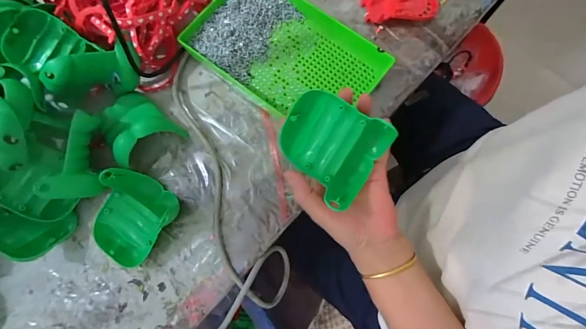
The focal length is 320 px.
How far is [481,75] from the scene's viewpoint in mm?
885

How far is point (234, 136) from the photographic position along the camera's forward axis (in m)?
0.421

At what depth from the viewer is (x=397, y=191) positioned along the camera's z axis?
0.617 meters

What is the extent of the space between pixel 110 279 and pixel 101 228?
0.204 ft

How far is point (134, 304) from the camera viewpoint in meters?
0.373

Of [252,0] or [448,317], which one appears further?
[252,0]

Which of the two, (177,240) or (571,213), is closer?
(571,213)

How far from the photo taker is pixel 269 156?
407 mm

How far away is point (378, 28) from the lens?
447mm

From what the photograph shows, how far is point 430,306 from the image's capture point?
11.59 inches

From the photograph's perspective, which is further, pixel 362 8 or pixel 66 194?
pixel 362 8

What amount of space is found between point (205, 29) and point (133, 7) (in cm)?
8.8

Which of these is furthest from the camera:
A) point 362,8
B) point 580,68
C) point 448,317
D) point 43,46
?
point 580,68

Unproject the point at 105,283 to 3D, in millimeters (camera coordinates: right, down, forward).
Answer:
(-223, 141, 380)

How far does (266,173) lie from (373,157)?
0.470ft

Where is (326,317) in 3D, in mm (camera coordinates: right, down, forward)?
(60, 277, 577)

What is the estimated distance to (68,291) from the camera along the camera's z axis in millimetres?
378

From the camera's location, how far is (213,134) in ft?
1.392

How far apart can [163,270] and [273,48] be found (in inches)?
12.43

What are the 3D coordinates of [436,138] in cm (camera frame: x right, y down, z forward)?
(27.0, -4.9, 60.3)

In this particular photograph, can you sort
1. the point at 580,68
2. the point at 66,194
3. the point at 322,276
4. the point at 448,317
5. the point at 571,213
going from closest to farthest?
the point at 571,213 → the point at 448,317 → the point at 66,194 → the point at 322,276 → the point at 580,68

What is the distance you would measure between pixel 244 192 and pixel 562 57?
1.359m

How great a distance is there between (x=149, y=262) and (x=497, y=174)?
0.383 meters
